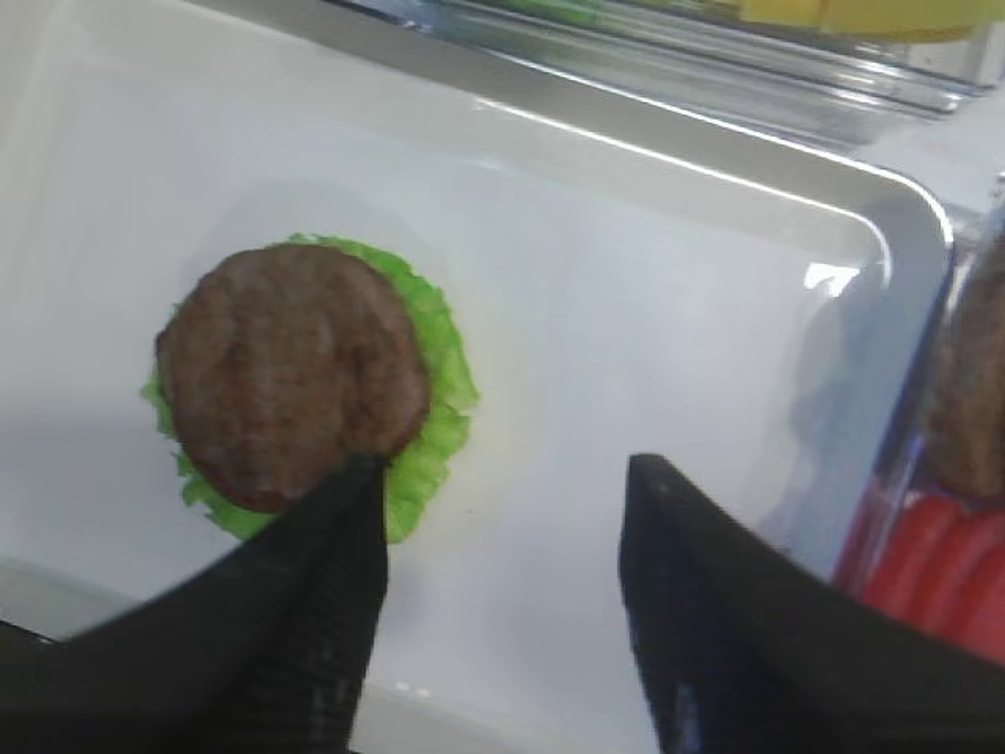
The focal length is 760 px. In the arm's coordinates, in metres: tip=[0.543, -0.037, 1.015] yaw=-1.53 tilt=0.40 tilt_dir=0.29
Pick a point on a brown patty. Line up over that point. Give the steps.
Brown patty: at (291, 365)
Spot straight below the gripper: (549, 443)
Gap right in the image ≈ -0.086 m
Gap up in the image ≈ 0.029 m
Image right, in the arm's axes = (cos(yaw), sin(yaw)) = (cos(-1.53), sin(-1.53)) = (0.041, -0.999)
Image up, in the arm's axes = (-sin(yaw), cos(yaw)) = (0.999, 0.041)
Move = gap right × image right + gap up × image up = -0.086 × (0.041, -0.999) + 0.029 × (0.999, 0.041) = (0.025, 0.087) m
New position = tip + move = (0.543, -0.037) + (0.025, 0.087) = (0.568, 0.050) m
Distance to move = √(0.025² + 0.087²) = 0.091 m
Already lined up (within 0.02 m)? 0.091 ≥ 0.02, so no
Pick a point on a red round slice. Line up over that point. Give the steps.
Red round slice: at (975, 534)
Spot straight below the gripper: (549, 443)
Gap right in the image ≈ 0.138 m
Gap up in the image ≈ -0.023 m
Image right, in the arm's axes = (cos(yaw), sin(yaw)) = (cos(-1.53), sin(-1.53)) = (0.041, -0.999)
Image up, in the arm's axes = (-sin(yaw), cos(yaw)) = (0.999, 0.041)
Move = gap right × image right + gap up × image up = 0.138 × (0.041, -0.999) + (-0.023) × (0.999, 0.041) = (-0.017, -0.139) m
New position = tip + move = (0.543, -0.037) + (-0.017, -0.139) = (0.526, -0.176) m
Distance to move = √((-0.017)² + (-0.139)²) = 0.140 m
Already lined up (within 0.02 m)? 0.140 ≥ 0.02, so no
